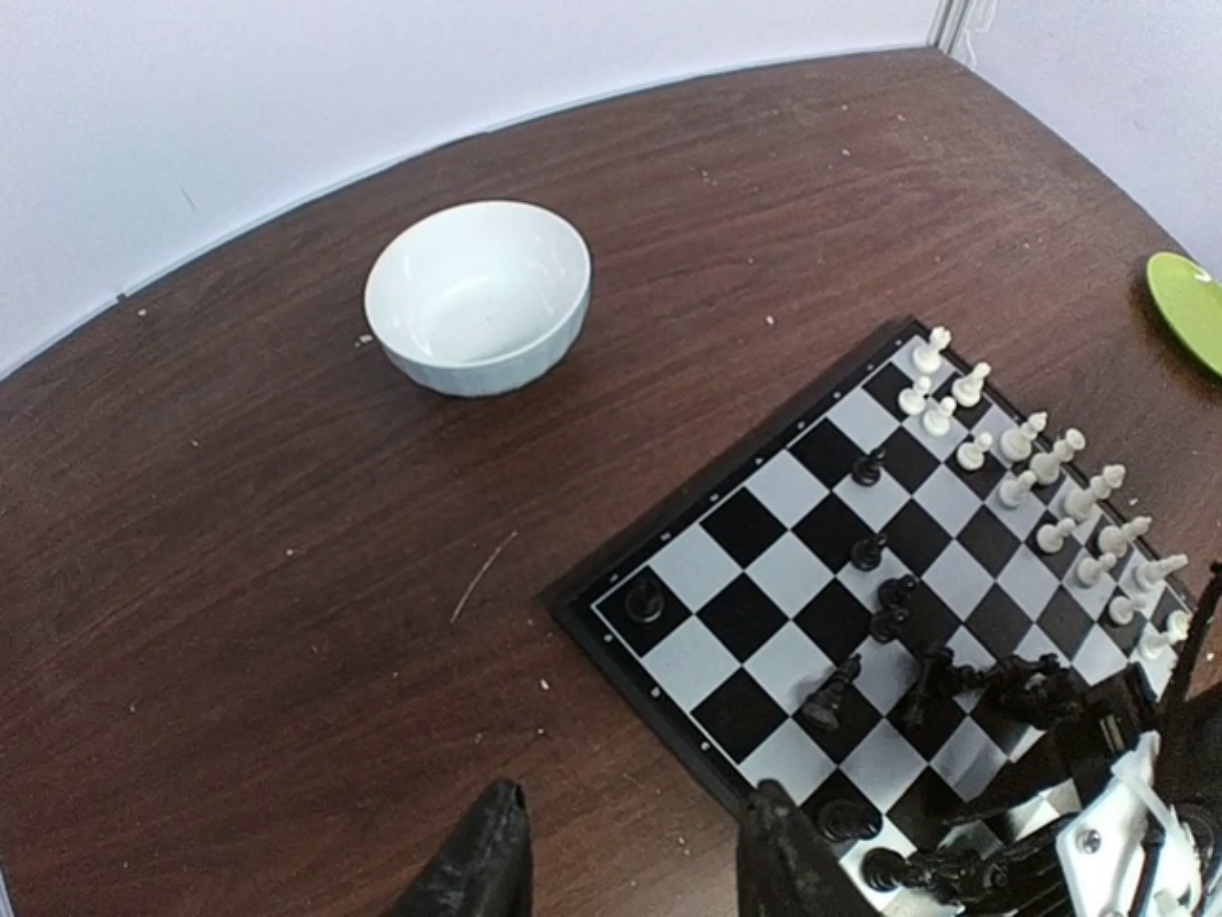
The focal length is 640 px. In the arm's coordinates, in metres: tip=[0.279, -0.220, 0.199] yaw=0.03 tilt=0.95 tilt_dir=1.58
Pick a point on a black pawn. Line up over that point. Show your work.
Black pawn: pixel (867, 469)
Spot straight below the gripper: (621, 812)
Gap right in the picture ≈ 0.122 m
Gap up in the picture ≈ 0.158 m
Picture right, in the arm's axes = (cos(yaw), sin(yaw)) = (cos(0.03), sin(0.03)) = (1.000, 0.030)
Picture up, in the arm's axes = (-sin(yaw), cos(yaw)) = (-0.030, 1.000)
Move = gap right · picture right + gap up · picture up = 0.122 · (1.000, 0.030) + 0.158 · (-0.030, 1.000) = (0.117, 0.162) m
Goal = tip + move = (0.279, -0.220) + (0.117, 0.162) = (0.396, -0.058) m
Distance to move = √(0.117² + 0.162²) = 0.200 m
Already lined up (within 0.02 m)? 0.200 ≥ 0.02, so no
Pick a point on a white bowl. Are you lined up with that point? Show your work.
White bowl: pixel (478, 297)
Spot straight below the gripper: (621, 812)
Gap right in the picture ≈ -0.087 m
Gap up in the picture ≈ 0.268 m
Picture right, in the arm's axes = (cos(yaw), sin(yaw)) = (cos(0.03), sin(0.03)) = (1.000, 0.030)
Picture up, in the arm's axes = (-sin(yaw), cos(yaw)) = (-0.030, 1.000)
Move = gap right · picture right + gap up · picture up = -0.087 · (1.000, 0.030) + 0.268 · (-0.030, 1.000) = (-0.095, 0.265) m
Goal = tip + move = (0.279, -0.220) + (-0.095, 0.265) = (0.184, 0.045) m
Distance to move = √((-0.095)² + 0.265²) = 0.282 m
Lined up (within 0.02 m)? 0.282 ≥ 0.02, so no
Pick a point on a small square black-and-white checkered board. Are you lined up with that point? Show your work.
Small square black-and-white checkered board: pixel (770, 606)
Spot straight below the gripper: (621, 812)
Gap right in the picture ≈ 0.067 m
Gap up in the picture ≈ 0.091 m
Picture right, in the arm's axes = (cos(yaw), sin(yaw)) = (cos(0.03), sin(0.03)) = (1.000, 0.030)
Picture up, in the arm's axes = (-sin(yaw), cos(yaw)) = (-0.030, 1.000)
Move = gap right · picture right + gap up · picture up = 0.067 · (1.000, 0.030) + 0.091 · (-0.030, 1.000) = (0.064, 0.093) m
Goal = tip + move = (0.279, -0.220) + (0.064, 0.093) = (0.343, -0.127) m
Distance to move = √(0.064² + 0.093²) = 0.113 m
Lined up (within 0.02 m)? 0.113 ≥ 0.02, so no
